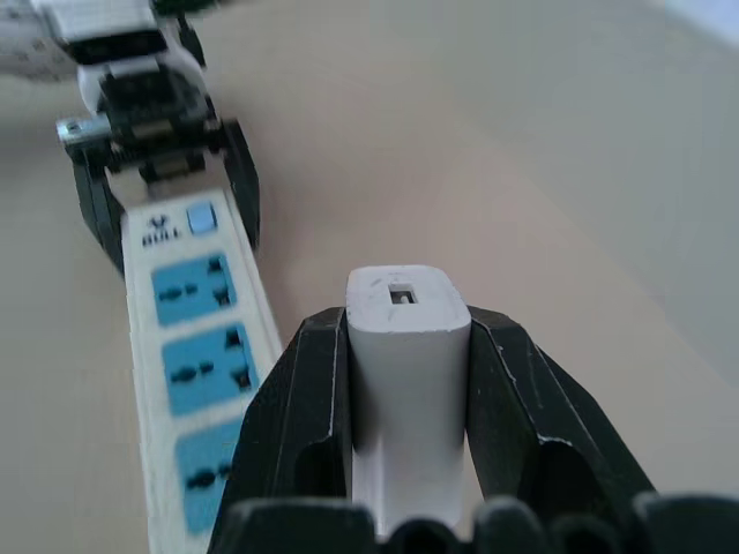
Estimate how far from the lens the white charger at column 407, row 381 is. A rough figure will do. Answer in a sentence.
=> The distance from the camera to the white charger at column 407, row 381 is 8 centimetres.
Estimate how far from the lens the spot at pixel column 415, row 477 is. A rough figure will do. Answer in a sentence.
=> The distance from the camera to the spot at pixel column 415, row 477 is 9 centimetres.
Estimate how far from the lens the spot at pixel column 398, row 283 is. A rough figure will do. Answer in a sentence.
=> The distance from the camera to the spot at pixel column 398, row 283 is 9 centimetres.
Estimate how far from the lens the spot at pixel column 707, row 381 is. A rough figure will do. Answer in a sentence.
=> The distance from the camera to the spot at pixel column 707, row 381 is 24 centimetres.
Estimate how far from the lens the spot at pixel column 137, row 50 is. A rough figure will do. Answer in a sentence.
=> The distance from the camera to the spot at pixel column 137, row 50 is 23 centimetres.
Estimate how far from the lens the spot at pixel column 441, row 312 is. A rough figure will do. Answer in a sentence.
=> The distance from the camera to the spot at pixel column 441, row 312 is 8 centimetres.
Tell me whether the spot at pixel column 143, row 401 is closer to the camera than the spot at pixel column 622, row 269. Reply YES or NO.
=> YES
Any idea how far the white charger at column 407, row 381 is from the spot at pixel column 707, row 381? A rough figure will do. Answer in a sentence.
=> The distance of the white charger at column 407, row 381 from the spot at pixel column 707, row 381 is about 24 centimetres.
